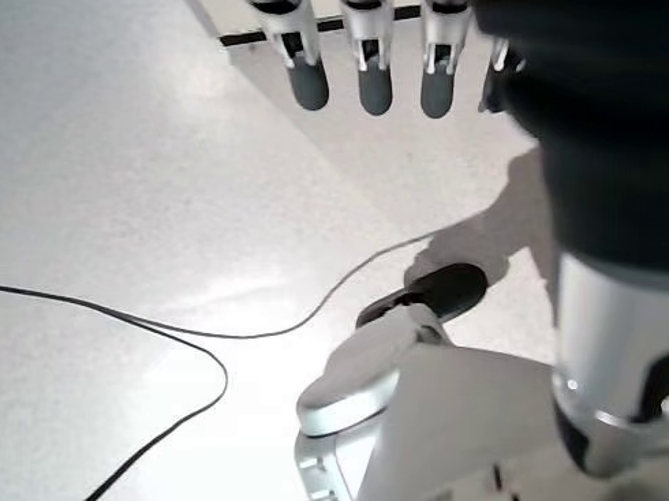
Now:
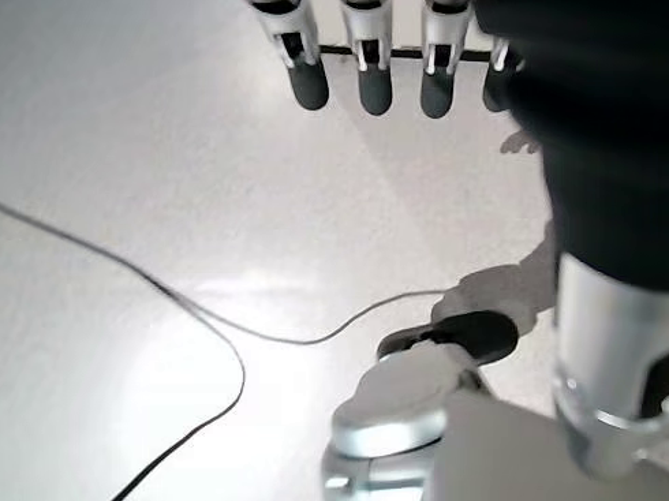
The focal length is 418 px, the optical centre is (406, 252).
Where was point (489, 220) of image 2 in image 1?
[437, 176]
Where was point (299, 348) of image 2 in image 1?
[277, 338]
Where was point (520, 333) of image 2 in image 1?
[490, 281]
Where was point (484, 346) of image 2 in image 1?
[456, 298]
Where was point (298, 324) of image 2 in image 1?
[271, 317]
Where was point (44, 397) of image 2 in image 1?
[34, 452]
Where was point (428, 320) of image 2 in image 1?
[399, 286]
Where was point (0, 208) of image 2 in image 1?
out of view
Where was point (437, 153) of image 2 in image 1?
[371, 121]
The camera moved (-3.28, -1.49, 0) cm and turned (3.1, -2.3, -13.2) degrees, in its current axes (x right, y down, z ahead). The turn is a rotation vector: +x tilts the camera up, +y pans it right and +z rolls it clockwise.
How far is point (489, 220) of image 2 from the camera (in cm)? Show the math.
Same point in image 1: (437, 176)
Lens distortion: small
Without the rotation = (437, 176) rotated by (-3.1, 2.3, 13.2) degrees = (467, 210)
Shift in x = 467 - 489 = -22 px
Pixels from centre = 467 - 406 = 61 px
Depth = (focal length * move right - pixels from centre * move ahead) / shift = (418 * (-3.28) - 61 * 0) / (-22) = (-1371.04 - 0) / (-22) = -1371.04 / (-22) = 62.3 cm
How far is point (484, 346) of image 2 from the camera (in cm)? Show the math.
Same point in image 1: (456, 298)
Lens distortion: small
Without the rotation = (456, 298) rotated by (-3.1, 2.3, 13.2) degrees = (459, 333)
Shift in x = 459 - 484 = -25 px
Pixels from centre = 459 - 406 = 53 px
Depth = (focal length * move right - pixels from centre * move ahead) / shift = (418 * (-3.28) - 53 * 0) / (-25) = (-1371.04 - 0) / (-25) = -1371.04 / (-25) = 54.8 cm
